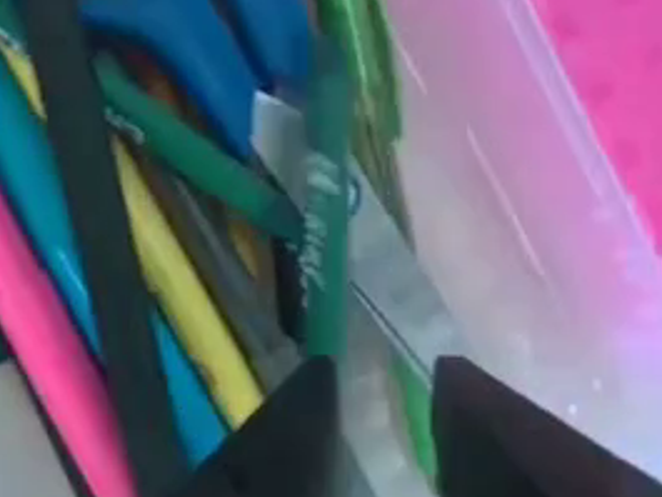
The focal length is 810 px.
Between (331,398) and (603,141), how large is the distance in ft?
0.430

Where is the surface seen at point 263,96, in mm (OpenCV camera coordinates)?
(-12, -28, 149)

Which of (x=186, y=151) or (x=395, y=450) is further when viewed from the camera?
(x=395, y=450)

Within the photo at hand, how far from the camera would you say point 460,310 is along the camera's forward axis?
0.175 m

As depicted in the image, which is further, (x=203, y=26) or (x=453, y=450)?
(x=203, y=26)

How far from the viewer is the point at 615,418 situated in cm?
18.1

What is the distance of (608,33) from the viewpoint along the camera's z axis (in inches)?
7.75

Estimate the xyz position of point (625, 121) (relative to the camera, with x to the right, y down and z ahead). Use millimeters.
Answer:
(72, -31, 199)

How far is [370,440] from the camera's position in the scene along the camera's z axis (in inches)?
6.57

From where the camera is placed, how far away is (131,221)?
0.453ft

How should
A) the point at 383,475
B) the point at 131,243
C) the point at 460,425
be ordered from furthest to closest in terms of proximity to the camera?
1. the point at 383,475
2. the point at 131,243
3. the point at 460,425

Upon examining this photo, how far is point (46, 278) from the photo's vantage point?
0.143 meters

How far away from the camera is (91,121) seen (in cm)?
13.2

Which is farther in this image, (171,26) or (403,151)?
(403,151)

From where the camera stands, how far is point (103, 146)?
13.3cm

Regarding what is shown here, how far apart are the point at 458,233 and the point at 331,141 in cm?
3.9

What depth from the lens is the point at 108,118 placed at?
13.5cm

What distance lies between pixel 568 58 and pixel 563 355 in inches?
2.77

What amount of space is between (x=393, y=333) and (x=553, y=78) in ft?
0.195

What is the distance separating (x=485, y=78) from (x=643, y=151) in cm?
5.7

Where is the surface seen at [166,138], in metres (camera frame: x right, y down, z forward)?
(-0.029, -0.019, 0.143)

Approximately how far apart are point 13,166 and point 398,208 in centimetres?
7.4

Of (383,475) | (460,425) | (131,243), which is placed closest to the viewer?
(460,425)
